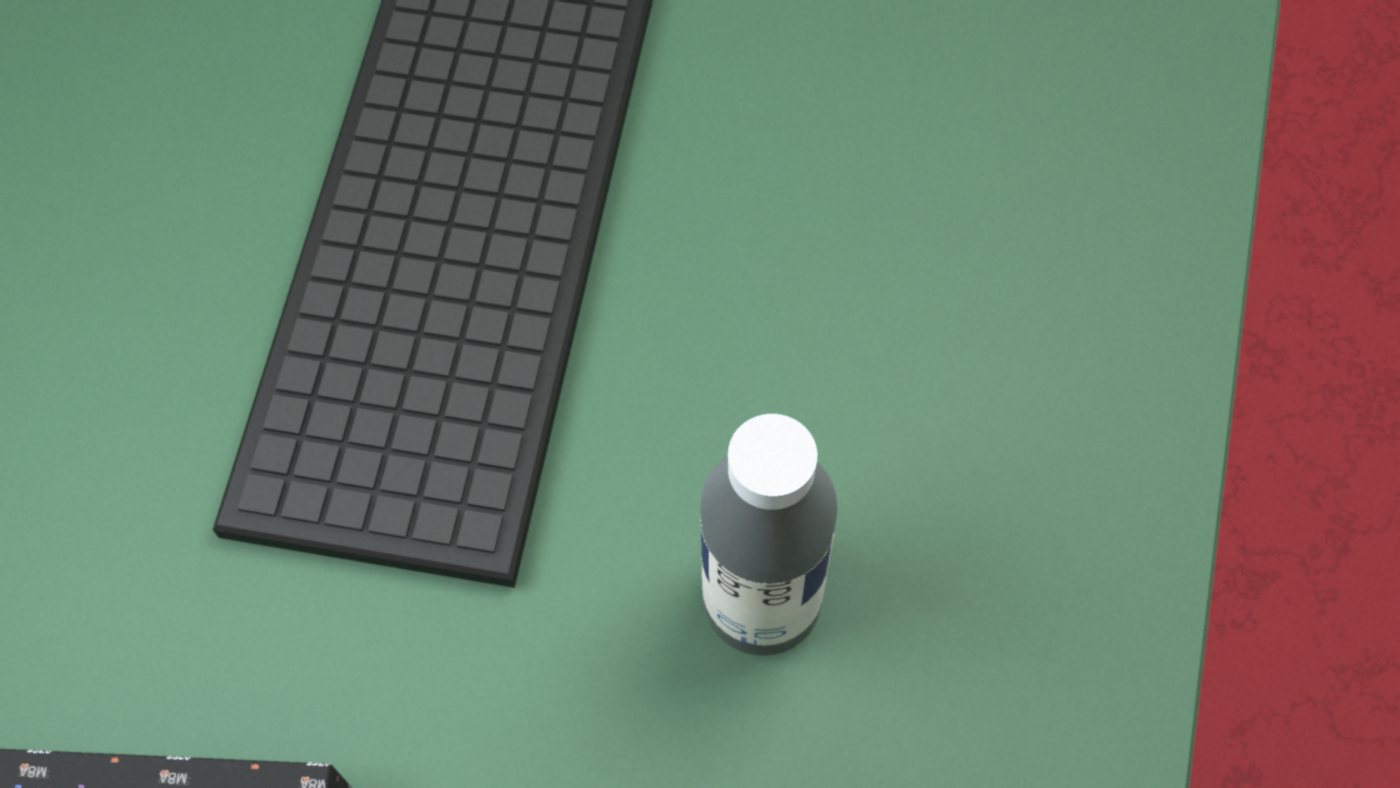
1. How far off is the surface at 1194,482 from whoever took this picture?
Its depth is about 73.9 cm.
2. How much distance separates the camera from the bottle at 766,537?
It's roughly 59.9 cm from the lens.
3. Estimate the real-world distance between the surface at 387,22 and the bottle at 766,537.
Approximately 37.1 cm.
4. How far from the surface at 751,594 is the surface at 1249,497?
It's about 121.2 cm.
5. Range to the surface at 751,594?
Somewhere near 63.8 cm.
